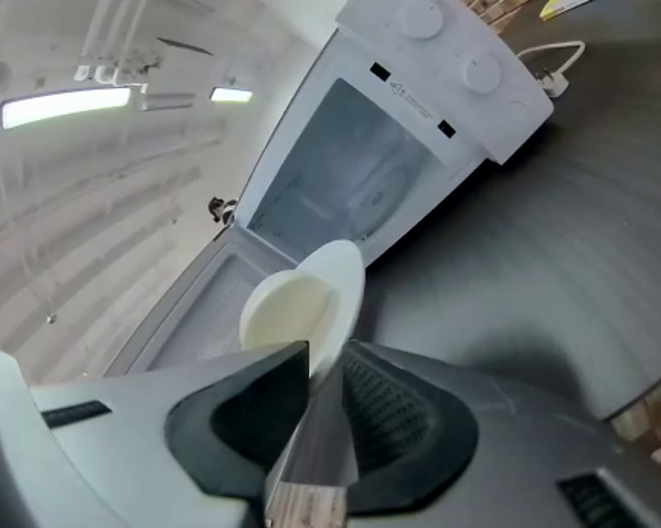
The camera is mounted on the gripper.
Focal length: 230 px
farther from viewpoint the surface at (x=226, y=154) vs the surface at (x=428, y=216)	the surface at (x=226, y=154)
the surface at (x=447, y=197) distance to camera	31.4 cm
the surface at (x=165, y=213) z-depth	423.5 cm
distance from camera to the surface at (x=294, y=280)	14.9 cm
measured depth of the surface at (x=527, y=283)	15.1 cm
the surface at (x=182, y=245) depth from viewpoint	473.3 cm
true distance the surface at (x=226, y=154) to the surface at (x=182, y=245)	233.4 cm
